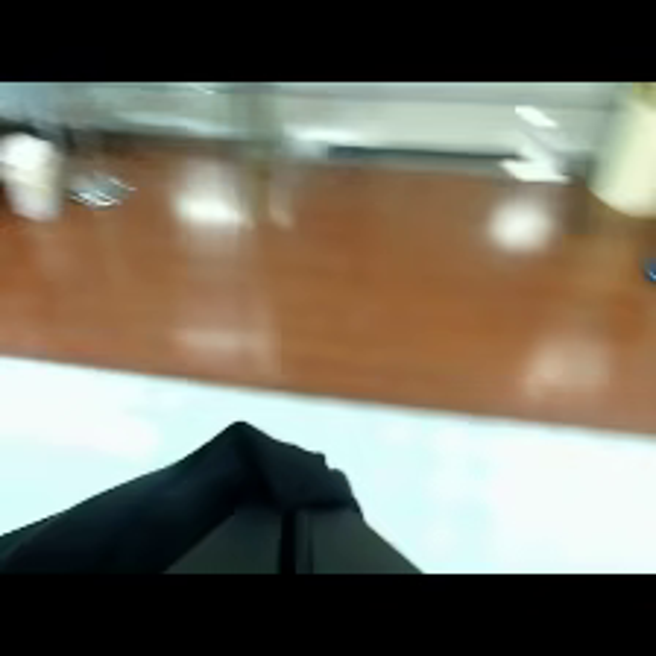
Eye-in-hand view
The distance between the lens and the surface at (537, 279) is 107cm.
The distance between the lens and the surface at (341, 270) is 112cm.
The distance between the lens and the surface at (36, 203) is 133cm.
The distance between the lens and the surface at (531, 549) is 73cm.
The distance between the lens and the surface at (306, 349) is 99cm.
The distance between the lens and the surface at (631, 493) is 77cm.
